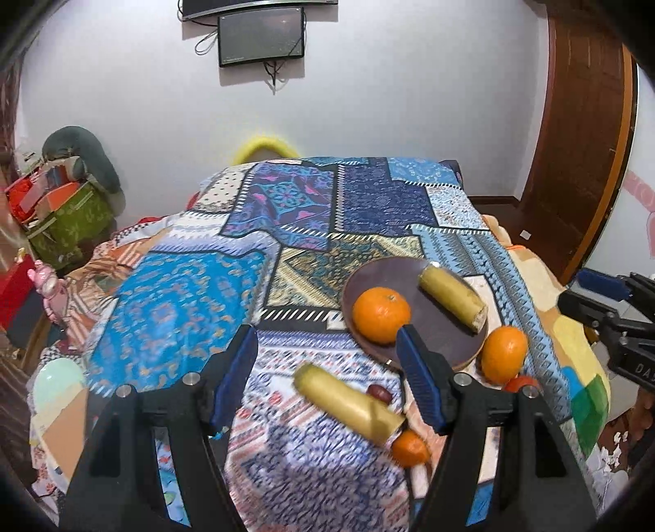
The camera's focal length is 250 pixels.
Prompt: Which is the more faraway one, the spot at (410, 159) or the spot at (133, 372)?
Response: spot at (410, 159)

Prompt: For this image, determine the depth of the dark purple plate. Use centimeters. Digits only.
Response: 28.7

